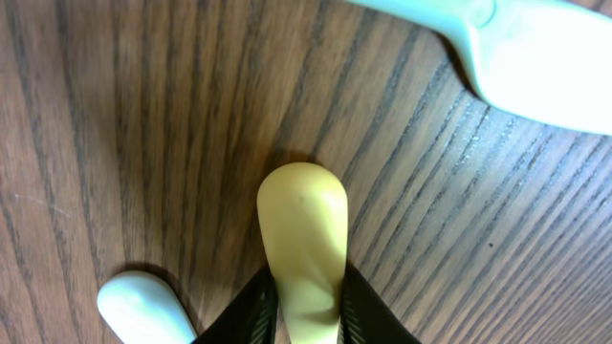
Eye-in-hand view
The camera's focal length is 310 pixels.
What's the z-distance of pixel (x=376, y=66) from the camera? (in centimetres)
6.8 cm or so.
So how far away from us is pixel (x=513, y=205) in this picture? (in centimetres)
Close to 8.5 cm.
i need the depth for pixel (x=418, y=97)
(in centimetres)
Maybe 7.1 cm.
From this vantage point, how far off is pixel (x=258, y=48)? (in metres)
About 0.066 m from the camera.
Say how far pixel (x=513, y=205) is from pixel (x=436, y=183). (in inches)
Close to 0.9 in.
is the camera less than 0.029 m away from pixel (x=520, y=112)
no
